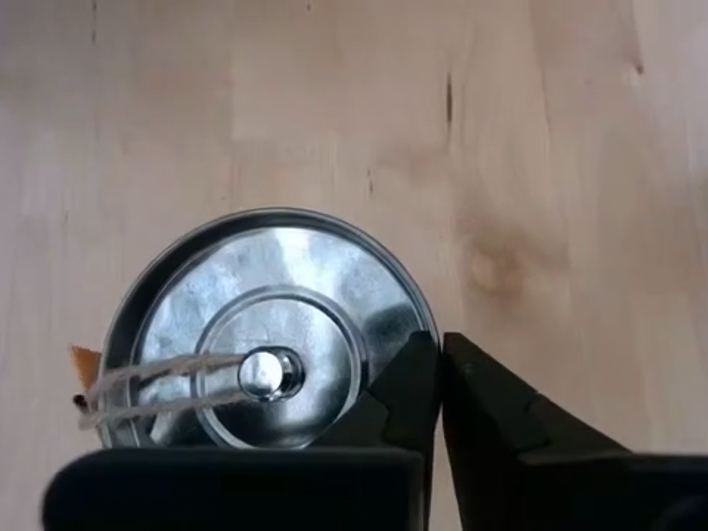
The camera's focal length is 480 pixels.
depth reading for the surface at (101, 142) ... 22.0 cm
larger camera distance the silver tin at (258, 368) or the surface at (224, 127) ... The surface at (224, 127)
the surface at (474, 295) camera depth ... 19.2 cm
